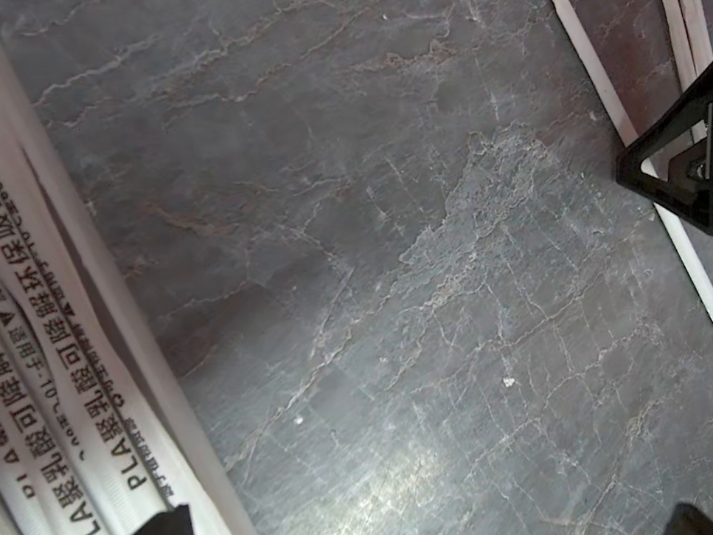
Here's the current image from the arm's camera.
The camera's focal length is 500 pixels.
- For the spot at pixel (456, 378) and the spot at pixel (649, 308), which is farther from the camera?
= spot at pixel (649, 308)
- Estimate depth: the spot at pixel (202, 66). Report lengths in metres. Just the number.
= 0.186
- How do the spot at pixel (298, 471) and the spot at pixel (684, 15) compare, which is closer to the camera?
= spot at pixel (298, 471)
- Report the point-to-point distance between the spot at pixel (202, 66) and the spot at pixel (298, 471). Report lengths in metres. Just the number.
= 0.141
